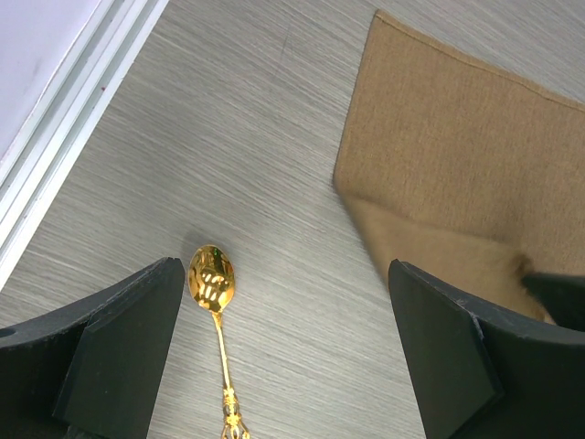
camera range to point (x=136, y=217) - 12.9 inches
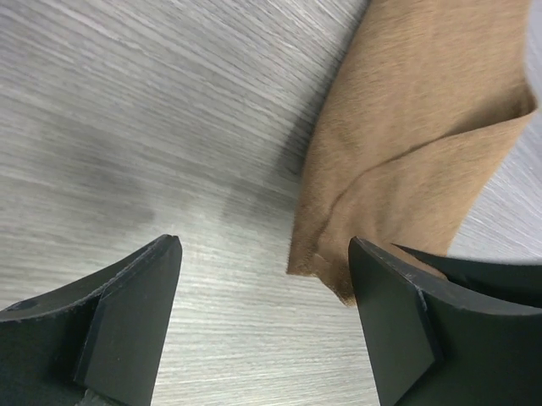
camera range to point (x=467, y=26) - 9.9 inches
